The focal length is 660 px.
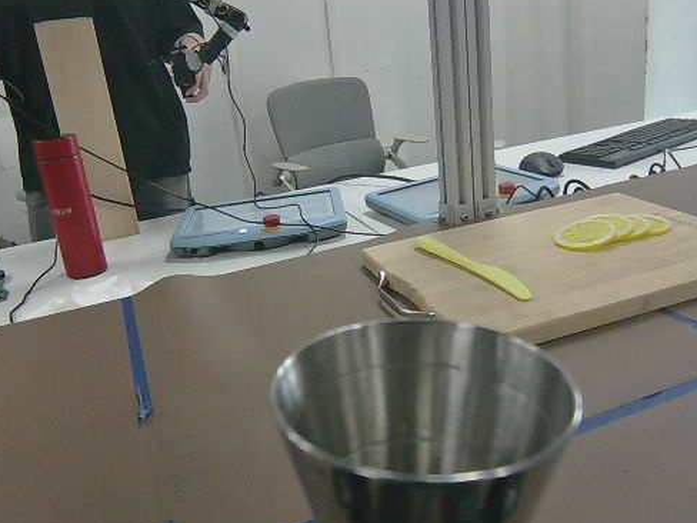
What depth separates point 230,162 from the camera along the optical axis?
2.599 metres

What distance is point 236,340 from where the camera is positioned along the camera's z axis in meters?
0.570

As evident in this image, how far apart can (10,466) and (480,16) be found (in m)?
0.597

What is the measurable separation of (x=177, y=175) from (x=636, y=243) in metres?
1.200

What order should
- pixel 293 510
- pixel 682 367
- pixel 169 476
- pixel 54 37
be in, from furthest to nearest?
pixel 54 37, pixel 682 367, pixel 169 476, pixel 293 510

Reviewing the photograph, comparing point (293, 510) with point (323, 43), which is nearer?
point (293, 510)

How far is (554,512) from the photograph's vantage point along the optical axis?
0.345 m

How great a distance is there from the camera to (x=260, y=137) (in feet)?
8.585

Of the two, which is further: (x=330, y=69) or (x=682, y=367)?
(x=330, y=69)

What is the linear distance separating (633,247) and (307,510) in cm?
40.9

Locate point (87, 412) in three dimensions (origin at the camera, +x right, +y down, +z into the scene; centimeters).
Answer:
(-18.9, 10.9, 48.9)

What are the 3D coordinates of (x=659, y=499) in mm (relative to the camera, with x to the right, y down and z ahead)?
(161, 123, 345)

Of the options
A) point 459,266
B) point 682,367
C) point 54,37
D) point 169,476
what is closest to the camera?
point 169,476

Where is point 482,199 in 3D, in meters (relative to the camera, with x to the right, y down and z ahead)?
(0.155, -0.072, 0.768)

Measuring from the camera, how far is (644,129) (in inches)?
61.17

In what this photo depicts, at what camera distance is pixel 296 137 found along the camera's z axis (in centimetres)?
242.9

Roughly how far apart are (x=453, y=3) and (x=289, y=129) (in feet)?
5.789

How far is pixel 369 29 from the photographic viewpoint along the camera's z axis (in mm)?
2661

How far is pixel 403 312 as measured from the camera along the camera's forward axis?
571mm

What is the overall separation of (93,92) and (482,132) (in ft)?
2.468

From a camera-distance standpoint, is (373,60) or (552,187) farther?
(373,60)

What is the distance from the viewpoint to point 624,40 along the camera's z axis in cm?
241.7

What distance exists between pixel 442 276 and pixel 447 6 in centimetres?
29.5
